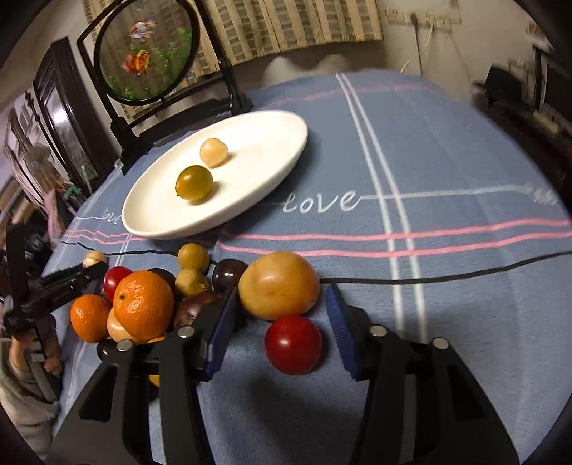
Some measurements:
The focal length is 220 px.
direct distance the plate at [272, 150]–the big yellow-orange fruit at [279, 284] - 19.6 cm
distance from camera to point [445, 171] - 15.6 cm
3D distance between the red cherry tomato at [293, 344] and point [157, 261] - 17.2 cm
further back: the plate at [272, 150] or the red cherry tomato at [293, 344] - the plate
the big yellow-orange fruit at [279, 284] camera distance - 10.6 cm
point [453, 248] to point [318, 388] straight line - 12.2 cm
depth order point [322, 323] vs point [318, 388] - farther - point [322, 323]
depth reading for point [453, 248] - 11.5 cm
